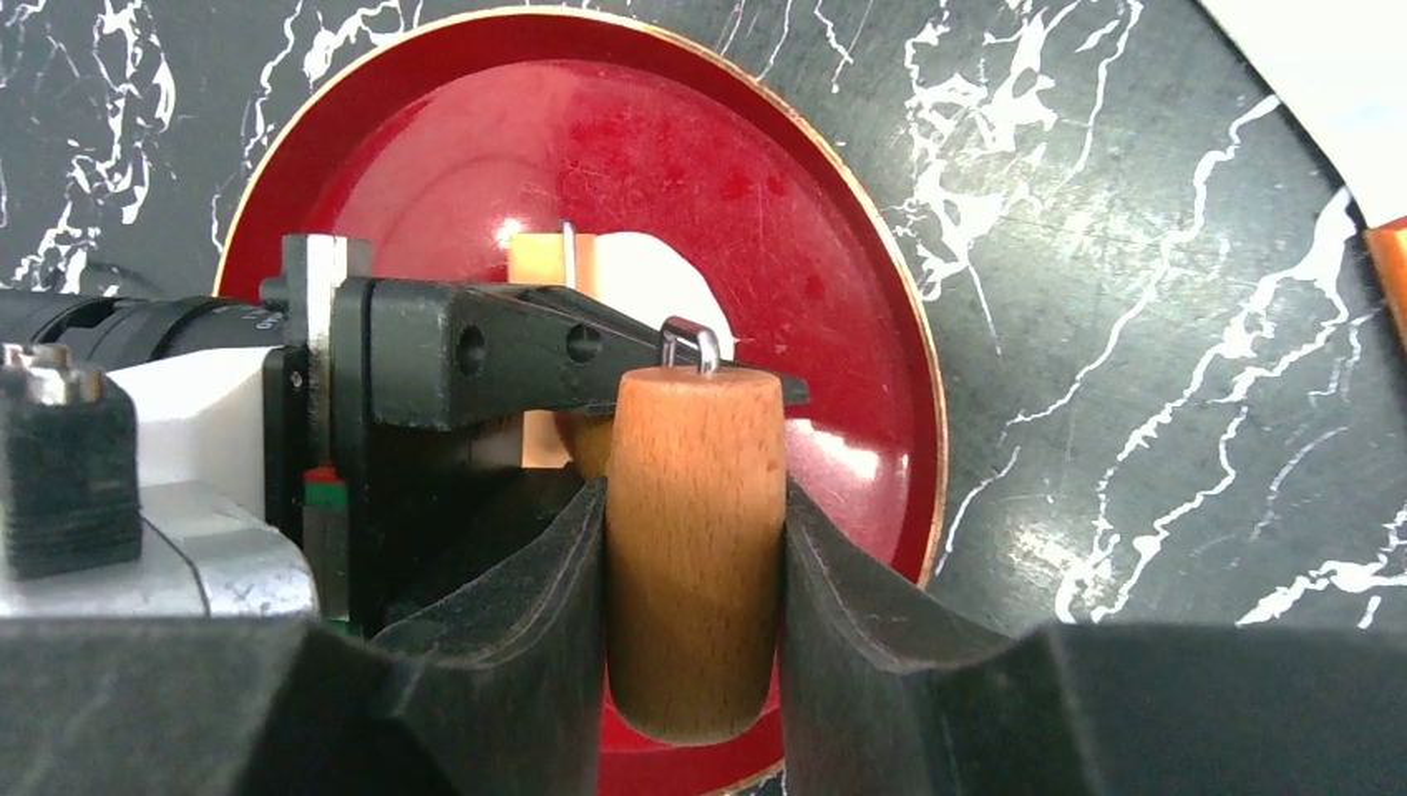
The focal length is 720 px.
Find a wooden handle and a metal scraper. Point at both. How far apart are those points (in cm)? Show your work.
Wooden handle: pixel (696, 468), depth: about 11.5 cm
Metal scraper: pixel (1321, 45), depth: about 19.6 cm
Difference in the image plane: about 20.3 cm
Depth difference = 19.6 - 11.5 = 8.1 cm
Distance = sqrt(difference in the image plane^2 + depth difference^2) = sqrt(20.3^2 + 8.1^2) = 21.9 cm
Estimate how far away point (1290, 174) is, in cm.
20.5
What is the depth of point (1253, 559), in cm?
22.6
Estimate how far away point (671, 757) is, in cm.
29.9
